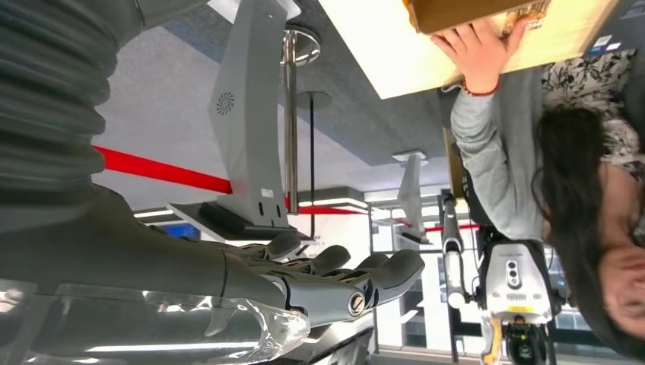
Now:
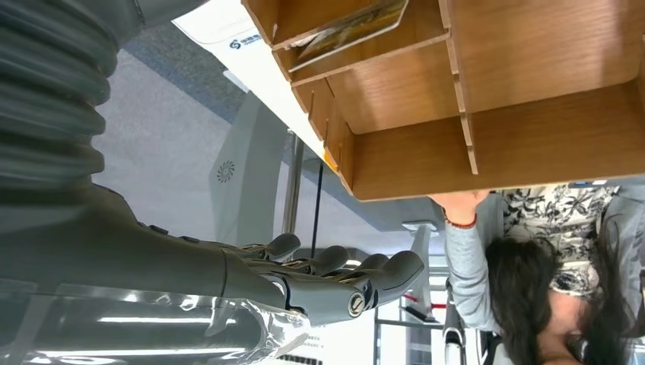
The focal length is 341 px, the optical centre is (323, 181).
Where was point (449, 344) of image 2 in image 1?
[449, 253]
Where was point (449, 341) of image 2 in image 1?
[449, 249]
